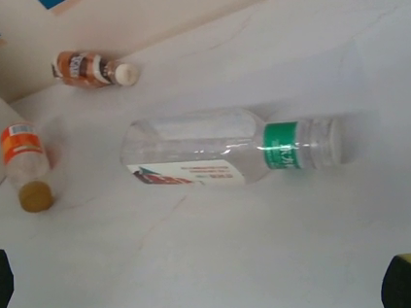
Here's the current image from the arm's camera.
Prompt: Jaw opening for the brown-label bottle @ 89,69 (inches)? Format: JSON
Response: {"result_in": 2.2}

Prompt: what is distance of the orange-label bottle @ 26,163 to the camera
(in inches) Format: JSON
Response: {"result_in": 20.6}

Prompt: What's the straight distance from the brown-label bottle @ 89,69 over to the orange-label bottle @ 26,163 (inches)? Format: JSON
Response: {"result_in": 6.8}

